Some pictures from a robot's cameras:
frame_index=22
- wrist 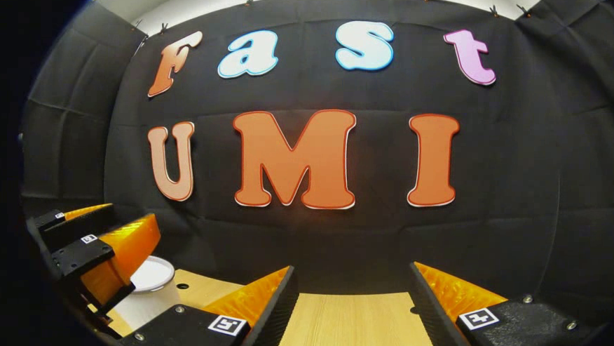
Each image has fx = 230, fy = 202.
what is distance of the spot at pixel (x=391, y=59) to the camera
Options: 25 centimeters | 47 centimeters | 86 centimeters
47 centimeters
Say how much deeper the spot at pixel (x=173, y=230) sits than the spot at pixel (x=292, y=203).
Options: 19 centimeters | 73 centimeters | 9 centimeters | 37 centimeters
9 centimeters
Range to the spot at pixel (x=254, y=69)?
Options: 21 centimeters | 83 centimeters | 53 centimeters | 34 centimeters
53 centimeters
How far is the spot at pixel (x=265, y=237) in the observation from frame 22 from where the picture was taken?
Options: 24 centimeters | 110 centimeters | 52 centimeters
52 centimeters
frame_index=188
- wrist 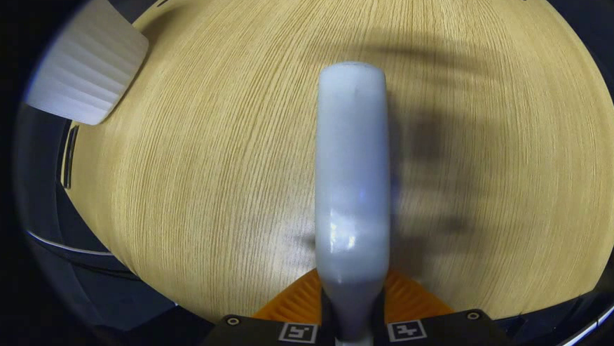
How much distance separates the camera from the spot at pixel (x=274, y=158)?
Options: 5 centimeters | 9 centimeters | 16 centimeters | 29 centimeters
16 centimeters
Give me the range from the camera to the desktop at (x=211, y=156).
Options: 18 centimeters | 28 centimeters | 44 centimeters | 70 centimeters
18 centimeters
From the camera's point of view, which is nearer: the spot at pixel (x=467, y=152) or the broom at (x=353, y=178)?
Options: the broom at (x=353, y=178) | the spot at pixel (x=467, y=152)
the broom at (x=353, y=178)
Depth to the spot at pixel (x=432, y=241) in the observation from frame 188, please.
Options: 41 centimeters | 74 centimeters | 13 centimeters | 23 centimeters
13 centimeters
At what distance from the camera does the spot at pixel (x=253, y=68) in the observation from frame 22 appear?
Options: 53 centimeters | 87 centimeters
53 centimeters
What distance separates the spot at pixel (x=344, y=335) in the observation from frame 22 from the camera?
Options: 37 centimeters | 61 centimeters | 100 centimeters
37 centimeters
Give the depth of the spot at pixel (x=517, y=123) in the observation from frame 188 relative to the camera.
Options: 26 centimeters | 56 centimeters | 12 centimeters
12 centimeters
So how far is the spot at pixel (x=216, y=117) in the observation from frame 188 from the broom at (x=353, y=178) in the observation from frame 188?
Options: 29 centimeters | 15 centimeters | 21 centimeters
15 centimeters
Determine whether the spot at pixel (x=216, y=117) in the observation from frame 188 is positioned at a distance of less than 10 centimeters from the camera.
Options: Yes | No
No
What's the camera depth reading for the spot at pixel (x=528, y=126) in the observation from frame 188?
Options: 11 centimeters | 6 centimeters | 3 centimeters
11 centimeters
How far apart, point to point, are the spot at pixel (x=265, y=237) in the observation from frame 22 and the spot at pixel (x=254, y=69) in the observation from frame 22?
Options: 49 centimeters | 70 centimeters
49 centimeters
